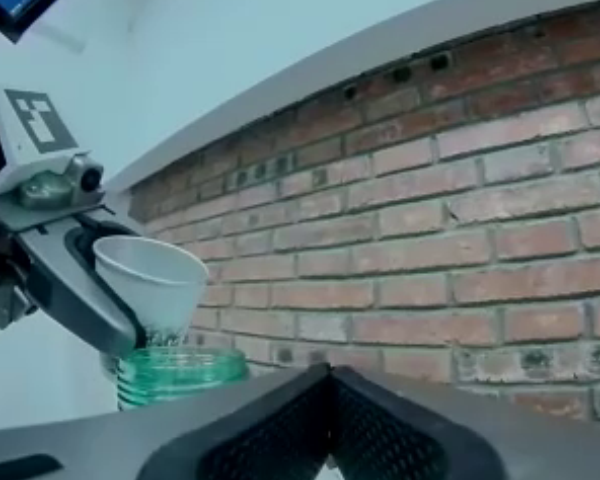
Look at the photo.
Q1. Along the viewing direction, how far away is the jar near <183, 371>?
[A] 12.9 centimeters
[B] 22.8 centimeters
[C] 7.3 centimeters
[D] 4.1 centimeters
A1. A

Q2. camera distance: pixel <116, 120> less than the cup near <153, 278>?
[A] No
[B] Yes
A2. A

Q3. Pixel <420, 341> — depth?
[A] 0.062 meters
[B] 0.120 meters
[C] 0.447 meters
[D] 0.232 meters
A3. C

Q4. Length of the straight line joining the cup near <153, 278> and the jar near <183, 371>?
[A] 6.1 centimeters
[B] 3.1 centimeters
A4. A

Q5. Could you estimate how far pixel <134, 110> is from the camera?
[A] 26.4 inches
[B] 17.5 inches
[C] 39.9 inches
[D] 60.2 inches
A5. C

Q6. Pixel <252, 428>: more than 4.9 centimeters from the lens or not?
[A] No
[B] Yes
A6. B

